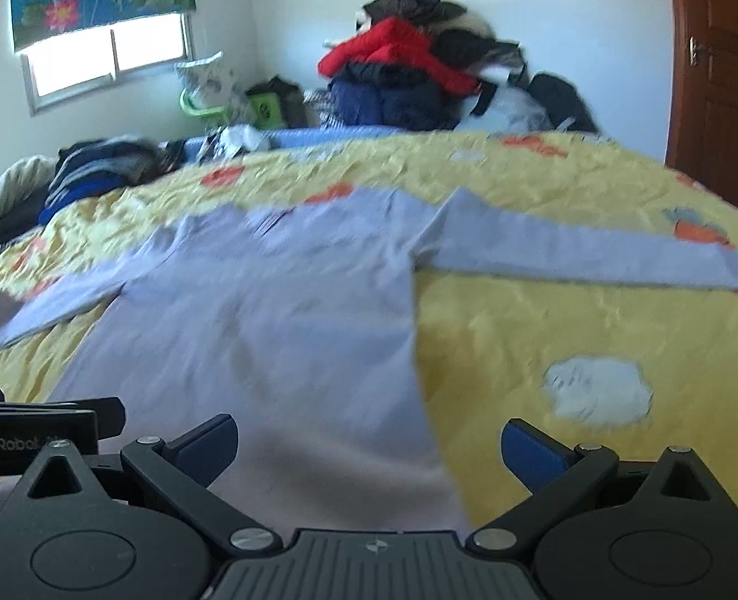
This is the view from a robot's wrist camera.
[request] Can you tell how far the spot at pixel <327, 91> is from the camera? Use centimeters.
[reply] Roughly 159.4 centimeters
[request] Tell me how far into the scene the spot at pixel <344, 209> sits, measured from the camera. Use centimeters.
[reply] Roughly 42.9 centimeters
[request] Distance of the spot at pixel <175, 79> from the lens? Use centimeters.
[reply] Roughly 204.5 centimeters
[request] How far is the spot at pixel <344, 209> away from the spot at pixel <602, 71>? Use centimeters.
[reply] Roughly 191.9 centimeters
